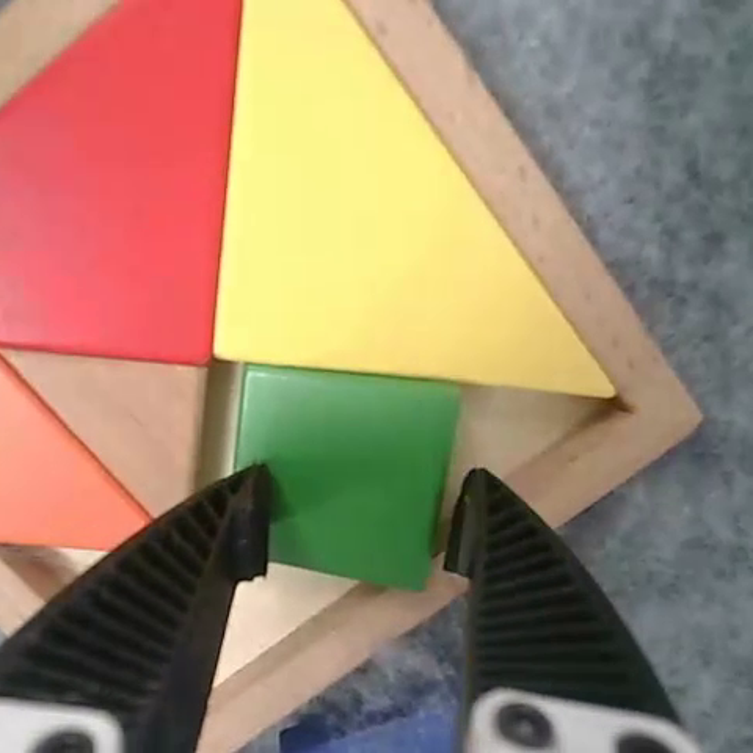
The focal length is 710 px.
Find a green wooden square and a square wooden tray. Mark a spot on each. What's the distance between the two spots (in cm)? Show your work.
Green wooden square: pixel (350, 468), depth ~ 12.1 cm
Square wooden tray: pixel (538, 236), depth ~ 11.6 cm
Gap in the image plane ~ 4.9 cm
Depth gap = 12.1 - 11.6 = 0.5 cm
Total distance = sqrt(gap in the image plane**2 + depth gap**2) = sqrt(4.9**2 + 0.5**2) = 4.9 cm
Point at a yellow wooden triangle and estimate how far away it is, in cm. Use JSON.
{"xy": [363, 236], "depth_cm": 11.4}
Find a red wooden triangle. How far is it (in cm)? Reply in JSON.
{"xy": [66, 206], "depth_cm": 11.2}
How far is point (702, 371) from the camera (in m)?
0.131
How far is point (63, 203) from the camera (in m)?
0.112
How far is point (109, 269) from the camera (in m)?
0.114
